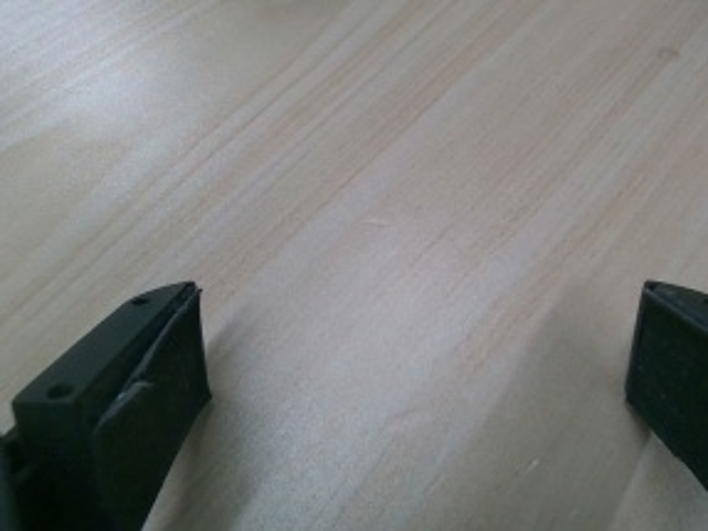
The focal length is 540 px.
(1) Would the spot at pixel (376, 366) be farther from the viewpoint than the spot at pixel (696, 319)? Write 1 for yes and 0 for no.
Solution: 1
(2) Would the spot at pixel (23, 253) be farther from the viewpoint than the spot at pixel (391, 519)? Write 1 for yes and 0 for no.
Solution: 1
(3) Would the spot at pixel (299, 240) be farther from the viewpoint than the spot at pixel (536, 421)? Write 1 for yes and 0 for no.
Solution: 1
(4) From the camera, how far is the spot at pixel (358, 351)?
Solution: It's roughly 0.11 m from the lens.
